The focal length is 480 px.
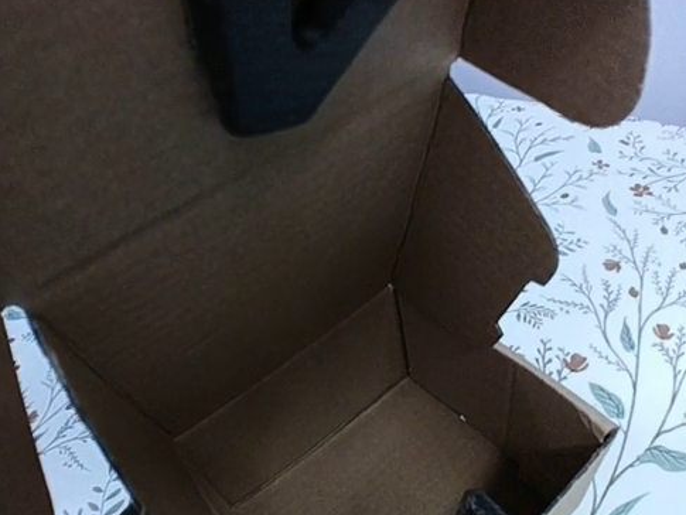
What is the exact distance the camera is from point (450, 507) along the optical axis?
0.164 m

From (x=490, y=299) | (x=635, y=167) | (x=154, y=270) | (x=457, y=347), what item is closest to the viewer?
(x=154, y=270)

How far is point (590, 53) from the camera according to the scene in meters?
0.077

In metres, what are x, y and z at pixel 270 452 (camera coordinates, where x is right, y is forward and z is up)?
(-0.026, 0.167, -0.072)

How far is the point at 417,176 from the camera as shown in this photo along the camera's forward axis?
12.5cm

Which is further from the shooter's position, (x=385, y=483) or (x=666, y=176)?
(x=666, y=176)

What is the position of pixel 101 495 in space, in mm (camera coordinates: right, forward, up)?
(-117, 196, -117)

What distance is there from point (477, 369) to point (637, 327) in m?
0.128

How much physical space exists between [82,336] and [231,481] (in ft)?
0.362

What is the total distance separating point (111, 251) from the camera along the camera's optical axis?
2.70 inches

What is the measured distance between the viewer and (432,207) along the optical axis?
0.129 m

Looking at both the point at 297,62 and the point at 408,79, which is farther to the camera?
the point at 408,79

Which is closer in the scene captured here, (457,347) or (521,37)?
(521,37)

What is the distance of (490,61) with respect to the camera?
3.72 inches

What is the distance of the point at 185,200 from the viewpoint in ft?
0.237

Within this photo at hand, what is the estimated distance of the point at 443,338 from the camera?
0.162 meters

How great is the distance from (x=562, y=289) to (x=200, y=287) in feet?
0.733

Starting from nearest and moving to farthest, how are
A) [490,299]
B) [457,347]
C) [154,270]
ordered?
[154,270] → [490,299] → [457,347]

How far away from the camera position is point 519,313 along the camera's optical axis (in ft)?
0.812

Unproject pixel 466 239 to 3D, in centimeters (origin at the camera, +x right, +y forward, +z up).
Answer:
(3.3, 12.7, 0.5)

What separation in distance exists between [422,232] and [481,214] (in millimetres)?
24

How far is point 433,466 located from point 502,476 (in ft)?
0.092

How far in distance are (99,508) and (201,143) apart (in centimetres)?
20.8
